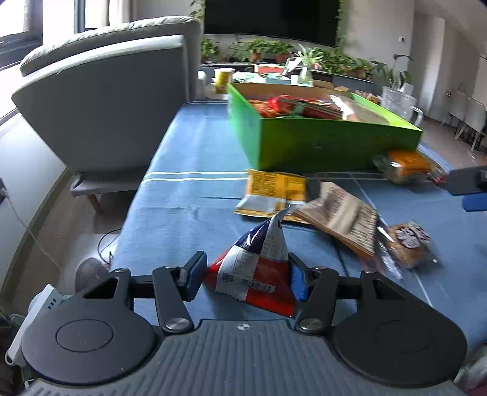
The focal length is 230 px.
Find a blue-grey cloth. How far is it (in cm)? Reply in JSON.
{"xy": [178, 215], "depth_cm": 20.2}
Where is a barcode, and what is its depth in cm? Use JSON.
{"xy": [259, 286], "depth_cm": 12.8}
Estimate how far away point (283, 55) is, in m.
2.074
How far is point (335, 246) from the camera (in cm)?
17.9
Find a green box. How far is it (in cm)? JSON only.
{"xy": [296, 145], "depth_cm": 24.8}
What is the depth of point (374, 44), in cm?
213.2
